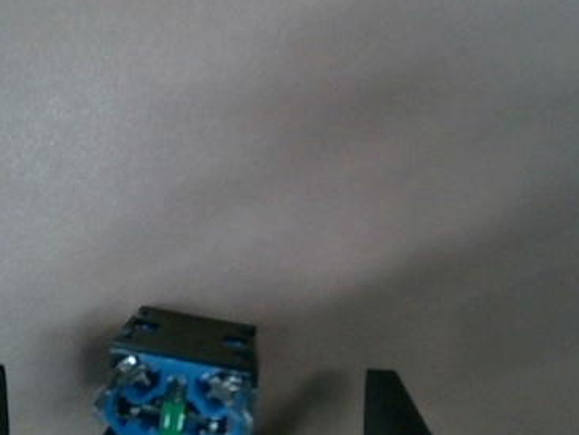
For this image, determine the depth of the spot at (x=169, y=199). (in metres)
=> Maybe 0.162 metres.
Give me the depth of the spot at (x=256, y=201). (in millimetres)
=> Its depth is about 161 millimetres.
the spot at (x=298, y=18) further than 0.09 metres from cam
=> Yes.
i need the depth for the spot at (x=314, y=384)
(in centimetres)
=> Maybe 17.0 centimetres.
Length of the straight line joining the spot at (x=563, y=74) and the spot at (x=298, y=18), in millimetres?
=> 67 millimetres
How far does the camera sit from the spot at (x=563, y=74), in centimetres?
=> It's about 15.5 centimetres away.
